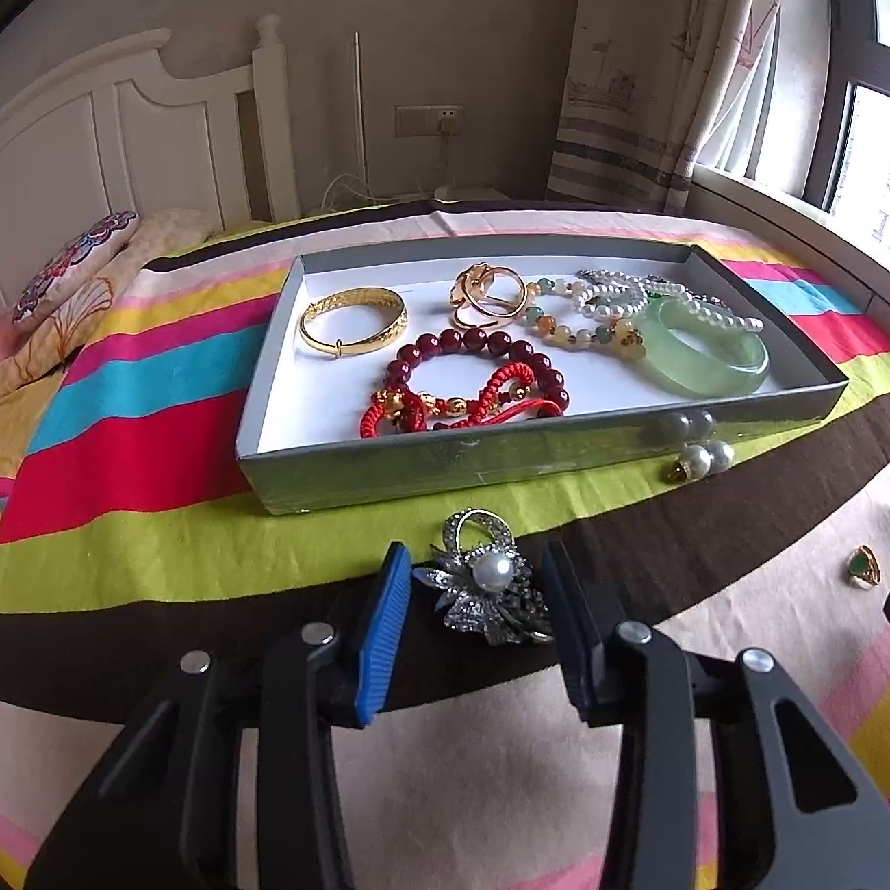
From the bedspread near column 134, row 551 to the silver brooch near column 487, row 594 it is 13.6 centimeters.
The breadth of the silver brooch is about 3.0 centimeters.
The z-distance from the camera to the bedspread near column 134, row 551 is 12.0 centimeters.
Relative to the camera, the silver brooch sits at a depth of 11.7 centimeters.
